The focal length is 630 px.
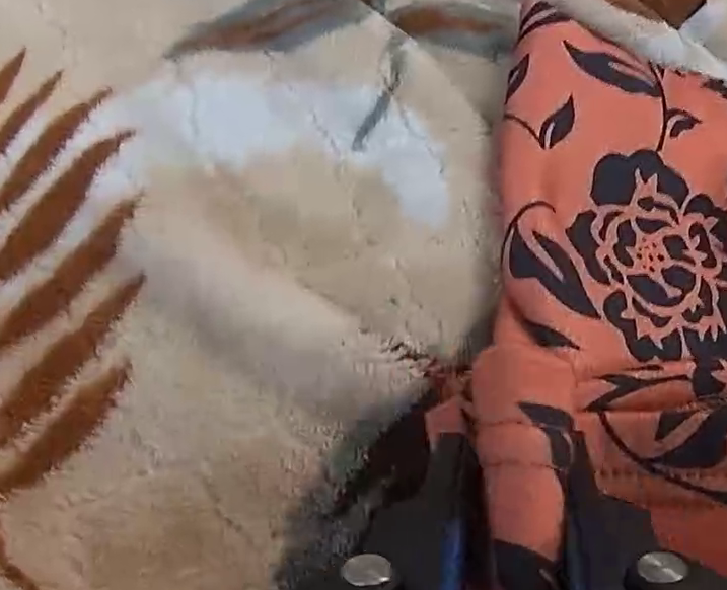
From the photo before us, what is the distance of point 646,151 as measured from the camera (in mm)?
189

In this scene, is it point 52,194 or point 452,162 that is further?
point 452,162

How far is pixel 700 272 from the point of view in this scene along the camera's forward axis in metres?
0.173

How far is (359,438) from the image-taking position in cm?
14.4

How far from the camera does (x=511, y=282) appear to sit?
0.161 metres

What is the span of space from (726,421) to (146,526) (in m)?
0.143

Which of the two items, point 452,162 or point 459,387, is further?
point 452,162

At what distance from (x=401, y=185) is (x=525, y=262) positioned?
0.043m

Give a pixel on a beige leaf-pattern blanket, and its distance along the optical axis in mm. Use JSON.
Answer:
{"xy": [98, 161], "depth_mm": 157}

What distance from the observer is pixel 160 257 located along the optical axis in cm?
14.7

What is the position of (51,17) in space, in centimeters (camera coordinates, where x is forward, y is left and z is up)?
(17.8, 11.1, 9.1)

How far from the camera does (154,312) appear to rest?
0.471ft

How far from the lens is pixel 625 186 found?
0.604 ft

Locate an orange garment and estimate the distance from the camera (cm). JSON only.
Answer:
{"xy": [710, 242], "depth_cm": 18.2}

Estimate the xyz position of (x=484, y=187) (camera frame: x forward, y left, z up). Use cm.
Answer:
(18.5, -3.6, 3.3)

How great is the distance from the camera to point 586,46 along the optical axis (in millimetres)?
200

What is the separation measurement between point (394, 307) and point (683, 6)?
0.781ft

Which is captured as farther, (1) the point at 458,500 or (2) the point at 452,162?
(2) the point at 452,162

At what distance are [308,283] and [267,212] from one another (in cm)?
2.3
